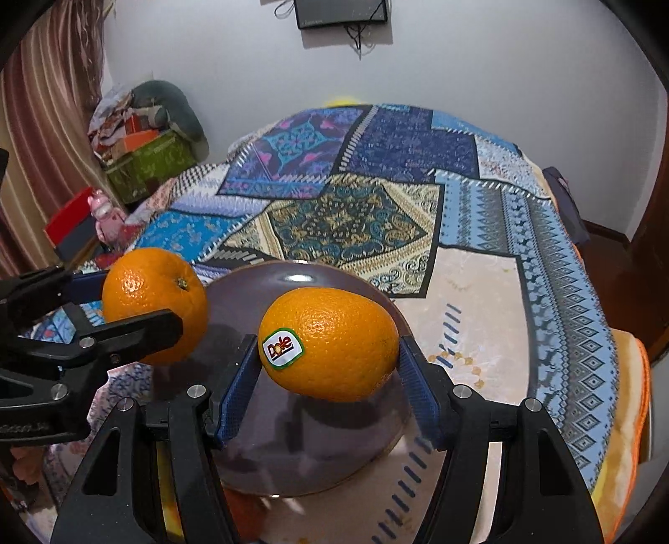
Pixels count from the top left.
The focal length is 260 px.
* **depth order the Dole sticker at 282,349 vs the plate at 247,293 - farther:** the plate
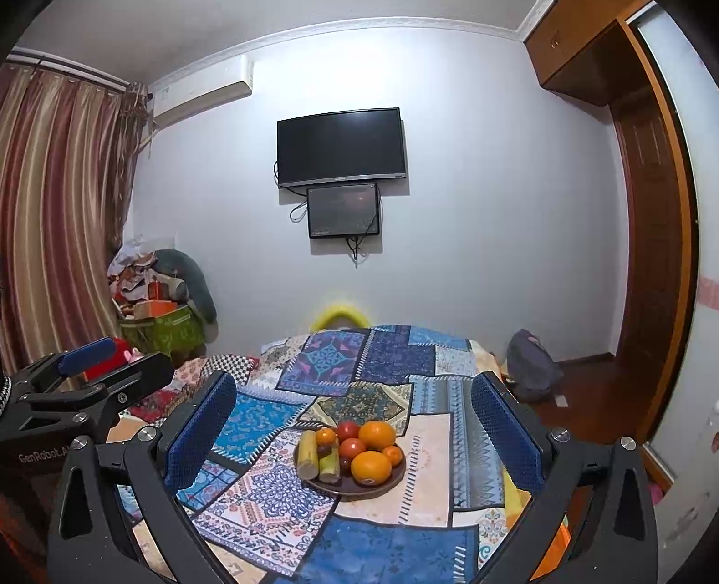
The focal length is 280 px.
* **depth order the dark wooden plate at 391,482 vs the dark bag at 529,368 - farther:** the dark bag
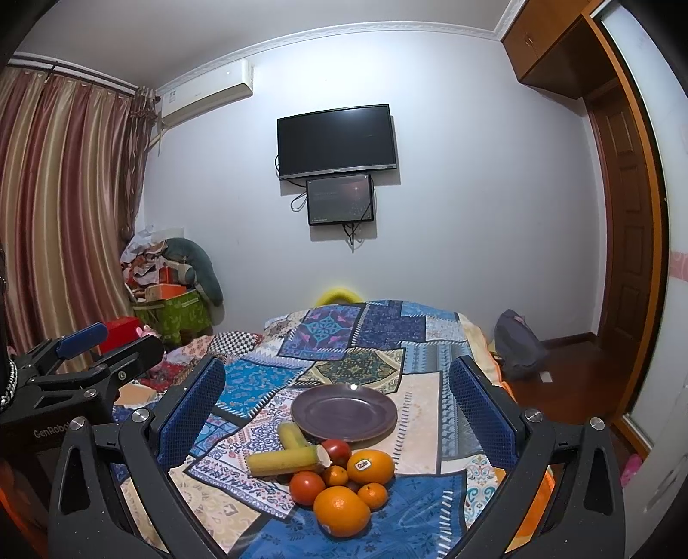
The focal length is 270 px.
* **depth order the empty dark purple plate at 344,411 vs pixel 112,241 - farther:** pixel 112,241
